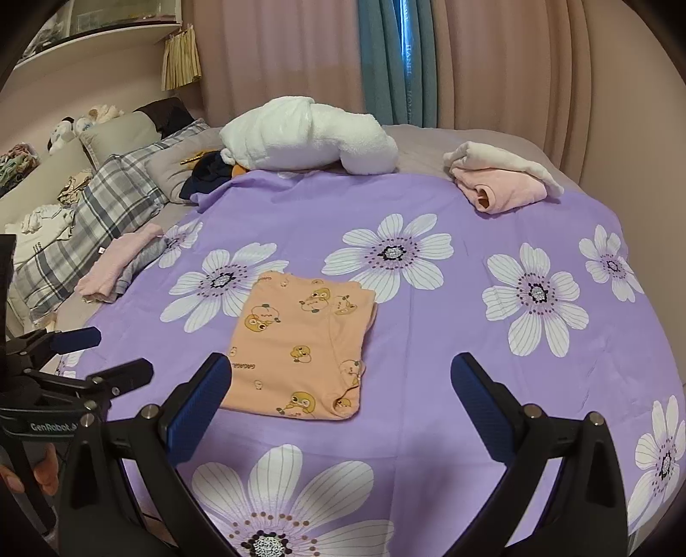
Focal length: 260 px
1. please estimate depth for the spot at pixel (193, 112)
About 128.3 centimetres.
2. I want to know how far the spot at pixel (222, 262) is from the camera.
The spot at pixel (222, 262) sits about 52.6 centimetres away.
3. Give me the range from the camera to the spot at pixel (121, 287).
Depth: 46.5 centimetres.
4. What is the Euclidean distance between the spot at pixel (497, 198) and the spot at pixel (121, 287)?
It's about 88.0 centimetres.
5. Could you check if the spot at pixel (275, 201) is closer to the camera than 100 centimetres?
yes
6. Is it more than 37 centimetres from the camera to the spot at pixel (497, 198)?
yes
